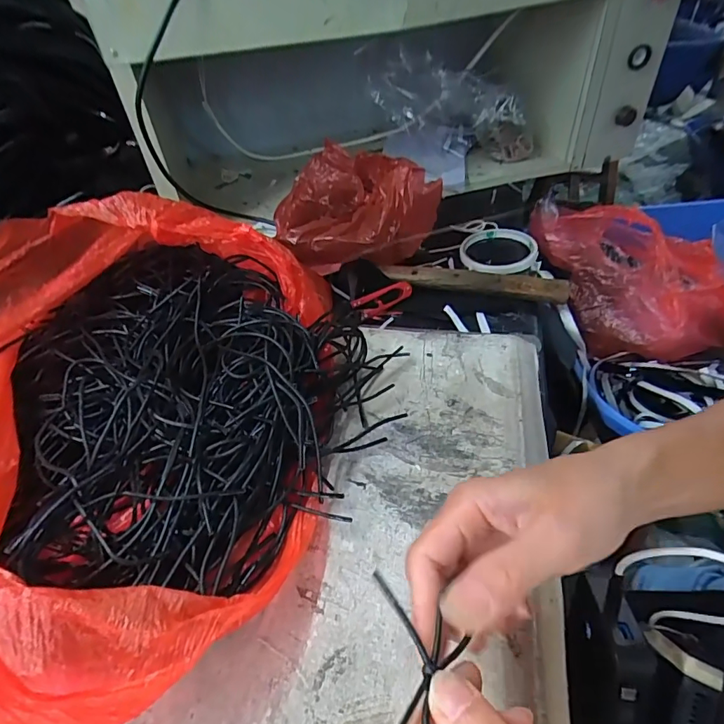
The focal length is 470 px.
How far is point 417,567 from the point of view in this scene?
21.0 centimetres

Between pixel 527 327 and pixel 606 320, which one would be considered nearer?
pixel 527 327

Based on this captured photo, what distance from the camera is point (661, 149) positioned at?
195.9cm

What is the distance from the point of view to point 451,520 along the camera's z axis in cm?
21.6

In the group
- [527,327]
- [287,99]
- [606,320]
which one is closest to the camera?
[527,327]

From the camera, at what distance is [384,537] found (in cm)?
29.4

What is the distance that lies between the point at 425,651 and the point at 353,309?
33.2 cm

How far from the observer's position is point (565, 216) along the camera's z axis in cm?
66.5

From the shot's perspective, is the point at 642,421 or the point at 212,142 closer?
the point at 642,421

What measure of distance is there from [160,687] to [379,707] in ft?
0.34

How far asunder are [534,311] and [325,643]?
361mm

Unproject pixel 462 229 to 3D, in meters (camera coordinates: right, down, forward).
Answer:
(0.126, -0.165, 0.588)

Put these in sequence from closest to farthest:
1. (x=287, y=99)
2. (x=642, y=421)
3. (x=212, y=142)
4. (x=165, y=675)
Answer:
(x=165, y=675) → (x=642, y=421) → (x=212, y=142) → (x=287, y=99)

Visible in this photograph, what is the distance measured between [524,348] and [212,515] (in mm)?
281

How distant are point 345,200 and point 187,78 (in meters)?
0.29

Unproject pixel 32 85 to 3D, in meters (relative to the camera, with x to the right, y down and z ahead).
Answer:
(-0.398, -0.334, 0.570)

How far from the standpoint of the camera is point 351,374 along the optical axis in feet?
1.28

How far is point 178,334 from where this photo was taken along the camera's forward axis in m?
0.38

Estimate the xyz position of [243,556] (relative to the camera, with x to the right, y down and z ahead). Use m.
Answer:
(-0.071, 0.116, 0.282)

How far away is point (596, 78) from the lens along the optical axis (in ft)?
1.88

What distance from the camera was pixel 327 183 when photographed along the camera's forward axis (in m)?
0.59

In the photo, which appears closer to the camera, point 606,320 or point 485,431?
point 485,431

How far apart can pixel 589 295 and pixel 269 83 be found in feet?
2.06
